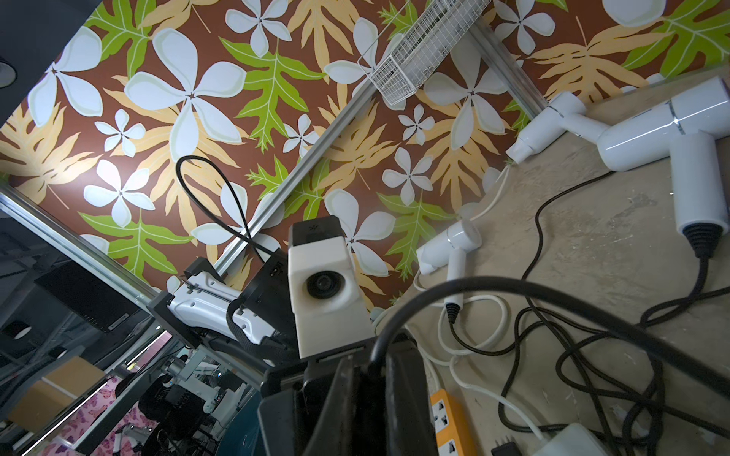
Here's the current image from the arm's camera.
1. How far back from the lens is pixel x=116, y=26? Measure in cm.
56.4
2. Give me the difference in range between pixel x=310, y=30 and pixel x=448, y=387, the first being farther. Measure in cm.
22.1
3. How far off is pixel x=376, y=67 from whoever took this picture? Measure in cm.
58.8
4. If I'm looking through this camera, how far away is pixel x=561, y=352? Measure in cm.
30.4
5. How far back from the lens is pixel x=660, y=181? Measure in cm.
34.1
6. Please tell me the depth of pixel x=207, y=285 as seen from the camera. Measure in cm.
36.3
